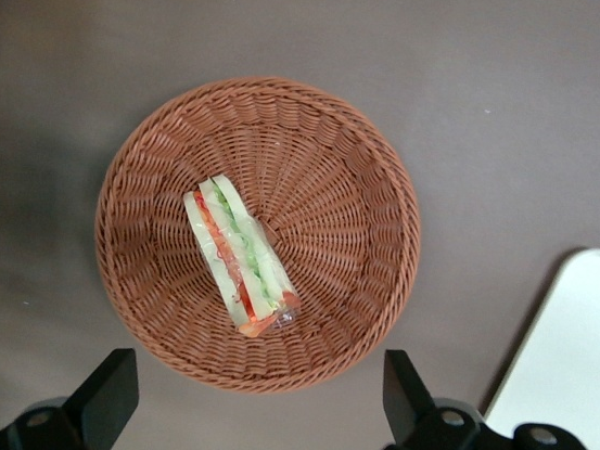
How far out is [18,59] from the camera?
1.300 feet

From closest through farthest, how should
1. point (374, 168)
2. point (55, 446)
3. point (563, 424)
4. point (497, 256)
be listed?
1. point (55, 446)
2. point (374, 168)
3. point (497, 256)
4. point (563, 424)

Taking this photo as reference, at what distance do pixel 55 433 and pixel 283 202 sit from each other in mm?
322

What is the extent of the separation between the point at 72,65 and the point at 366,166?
0.297 meters

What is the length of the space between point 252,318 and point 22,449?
0.224m

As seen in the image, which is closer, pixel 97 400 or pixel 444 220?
pixel 97 400

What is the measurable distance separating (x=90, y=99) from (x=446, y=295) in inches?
16.31

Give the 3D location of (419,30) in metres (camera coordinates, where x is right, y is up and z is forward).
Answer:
(0.114, 0.186, 0.400)

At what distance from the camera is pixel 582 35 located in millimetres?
405

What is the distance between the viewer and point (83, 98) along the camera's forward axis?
0.405m

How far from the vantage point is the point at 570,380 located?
47.0cm

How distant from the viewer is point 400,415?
12.4 cm

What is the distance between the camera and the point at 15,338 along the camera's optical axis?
1.475 ft

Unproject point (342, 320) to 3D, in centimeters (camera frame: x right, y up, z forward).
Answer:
(4.3, -9.7, 42.9)

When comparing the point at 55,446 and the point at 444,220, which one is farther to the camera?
the point at 444,220

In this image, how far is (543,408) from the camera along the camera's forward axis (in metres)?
0.476

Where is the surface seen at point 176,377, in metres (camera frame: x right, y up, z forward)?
(-0.136, -0.168, 0.462)

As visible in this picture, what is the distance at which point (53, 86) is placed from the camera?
40.2cm

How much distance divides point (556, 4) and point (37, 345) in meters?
0.631

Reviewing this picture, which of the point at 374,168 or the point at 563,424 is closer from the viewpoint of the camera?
the point at 374,168

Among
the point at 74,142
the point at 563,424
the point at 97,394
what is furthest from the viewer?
the point at 563,424

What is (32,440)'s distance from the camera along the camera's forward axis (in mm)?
96

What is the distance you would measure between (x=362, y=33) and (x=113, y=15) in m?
0.237
